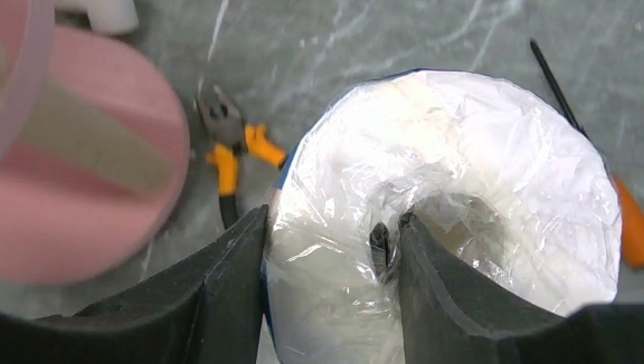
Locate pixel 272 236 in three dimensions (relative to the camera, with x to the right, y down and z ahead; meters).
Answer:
(-0.013, 0.015, 0.135)

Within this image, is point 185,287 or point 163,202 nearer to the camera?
point 185,287

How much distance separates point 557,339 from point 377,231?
0.304 feet

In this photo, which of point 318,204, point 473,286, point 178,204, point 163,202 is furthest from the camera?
point 178,204

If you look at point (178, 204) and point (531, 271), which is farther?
point (178, 204)

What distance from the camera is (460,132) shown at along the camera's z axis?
0.447 ft

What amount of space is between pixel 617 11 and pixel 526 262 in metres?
0.340

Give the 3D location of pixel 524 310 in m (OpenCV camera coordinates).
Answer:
(0.031, 0.020, 0.074)

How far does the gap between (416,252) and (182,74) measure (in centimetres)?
31.8

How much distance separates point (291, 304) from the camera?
0.444 feet

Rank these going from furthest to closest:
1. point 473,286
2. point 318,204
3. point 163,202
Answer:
point 163,202
point 318,204
point 473,286

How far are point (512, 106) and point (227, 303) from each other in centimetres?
9.6

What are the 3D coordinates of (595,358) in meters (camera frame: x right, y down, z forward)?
(0.020, 0.013, 0.035)

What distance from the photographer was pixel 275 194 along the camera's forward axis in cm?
13.6

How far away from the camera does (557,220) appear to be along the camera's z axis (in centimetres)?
13.9

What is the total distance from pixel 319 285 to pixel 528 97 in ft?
0.267

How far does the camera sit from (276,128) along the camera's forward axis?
1.208 ft

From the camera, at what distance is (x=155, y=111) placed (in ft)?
1.130

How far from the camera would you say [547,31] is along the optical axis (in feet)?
1.228

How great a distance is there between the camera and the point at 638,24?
1.221ft

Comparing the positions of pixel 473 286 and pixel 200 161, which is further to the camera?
pixel 200 161

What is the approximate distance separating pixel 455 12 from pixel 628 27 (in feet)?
0.466

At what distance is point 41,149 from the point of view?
21.5 centimetres
